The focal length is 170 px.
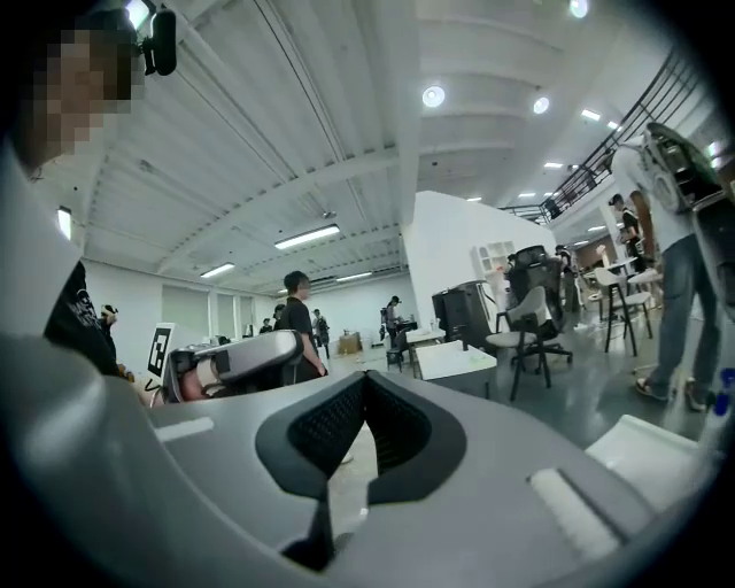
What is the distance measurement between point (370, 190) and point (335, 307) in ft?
12.200

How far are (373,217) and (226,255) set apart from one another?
127.32 inches

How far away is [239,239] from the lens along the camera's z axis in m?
2.727

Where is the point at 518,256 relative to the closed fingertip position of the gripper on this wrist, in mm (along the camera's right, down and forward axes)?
(1387, -328, 1183)

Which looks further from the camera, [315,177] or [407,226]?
[407,226]

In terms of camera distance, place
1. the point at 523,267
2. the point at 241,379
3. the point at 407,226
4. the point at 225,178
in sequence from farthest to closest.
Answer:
the point at 407,226
the point at 225,178
the point at 523,267
the point at 241,379

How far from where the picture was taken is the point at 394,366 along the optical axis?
3.375m

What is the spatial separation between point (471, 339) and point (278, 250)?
398.0 centimetres

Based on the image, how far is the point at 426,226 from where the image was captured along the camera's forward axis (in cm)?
353.0

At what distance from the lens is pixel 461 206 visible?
3.604 metres

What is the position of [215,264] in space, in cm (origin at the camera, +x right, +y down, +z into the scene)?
(-368.6, -52.8, 337.5)

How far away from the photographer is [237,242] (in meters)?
2.823

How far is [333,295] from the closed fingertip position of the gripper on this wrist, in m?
5.345

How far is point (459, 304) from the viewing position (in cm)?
231.6

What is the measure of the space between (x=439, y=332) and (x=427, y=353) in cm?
87.7

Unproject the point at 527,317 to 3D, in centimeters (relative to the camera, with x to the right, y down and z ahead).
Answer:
(112.7, 21.9, 96.2)

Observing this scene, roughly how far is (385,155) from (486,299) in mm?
2273

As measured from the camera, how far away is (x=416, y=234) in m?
2.981

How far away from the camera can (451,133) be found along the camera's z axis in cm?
398.8

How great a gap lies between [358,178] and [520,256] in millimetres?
2059

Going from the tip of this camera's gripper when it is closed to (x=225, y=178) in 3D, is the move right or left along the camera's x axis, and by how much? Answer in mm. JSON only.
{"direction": "left", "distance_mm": 1653}

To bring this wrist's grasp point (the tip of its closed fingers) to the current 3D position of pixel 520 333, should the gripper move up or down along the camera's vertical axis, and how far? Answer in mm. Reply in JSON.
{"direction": "down", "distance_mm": 277}

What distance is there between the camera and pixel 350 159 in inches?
67.26

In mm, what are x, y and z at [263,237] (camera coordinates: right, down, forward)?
(-1945, -920, 2883)

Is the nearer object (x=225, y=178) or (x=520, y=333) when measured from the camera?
(x=520, y=333)

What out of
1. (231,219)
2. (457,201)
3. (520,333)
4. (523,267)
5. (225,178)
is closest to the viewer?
(520,333)

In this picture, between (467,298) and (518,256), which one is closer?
(518,256)
